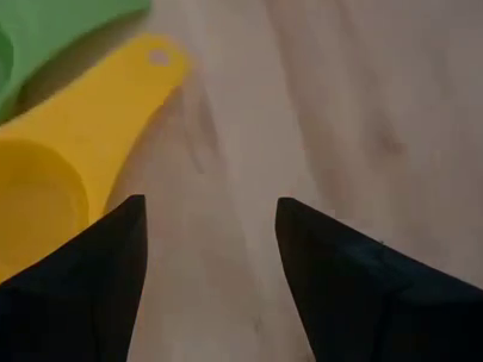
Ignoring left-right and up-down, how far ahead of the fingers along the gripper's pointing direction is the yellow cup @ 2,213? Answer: 3.4 centimetres
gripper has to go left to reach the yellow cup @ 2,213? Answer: Yes
